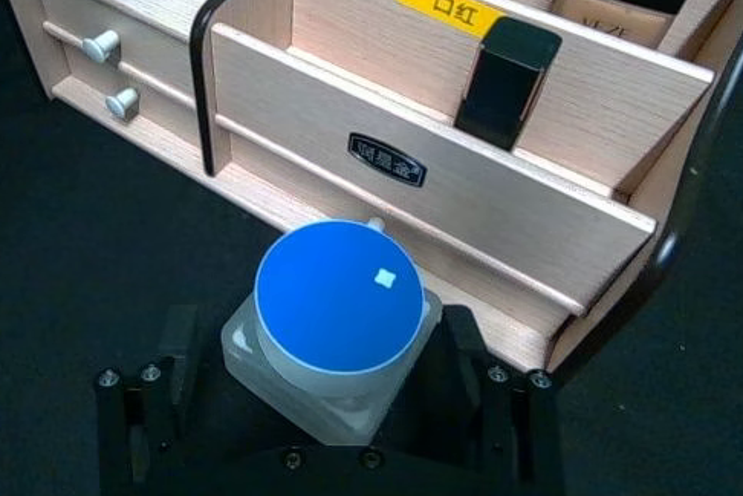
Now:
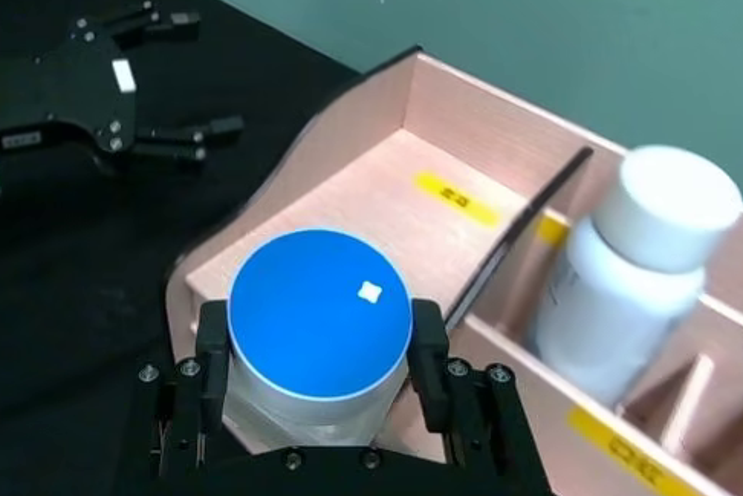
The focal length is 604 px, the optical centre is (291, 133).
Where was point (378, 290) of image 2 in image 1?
moved
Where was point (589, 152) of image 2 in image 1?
out of view
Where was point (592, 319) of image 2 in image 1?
out of view
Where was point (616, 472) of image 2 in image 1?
[443, 31]
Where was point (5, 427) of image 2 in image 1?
out of view
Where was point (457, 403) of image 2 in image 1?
on the gripper
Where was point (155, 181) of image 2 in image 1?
out of view
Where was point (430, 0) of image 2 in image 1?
out of view
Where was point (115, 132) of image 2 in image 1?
out of view
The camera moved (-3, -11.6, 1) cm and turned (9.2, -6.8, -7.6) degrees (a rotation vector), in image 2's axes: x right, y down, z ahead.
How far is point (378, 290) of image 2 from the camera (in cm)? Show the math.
Match in image 1: it moved, so can't triangulate
Depth ≈ 15.4 cm
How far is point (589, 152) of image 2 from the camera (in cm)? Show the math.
Match in image 1: out of view, so can't triangulate
Depth ≈ 29.3 cm
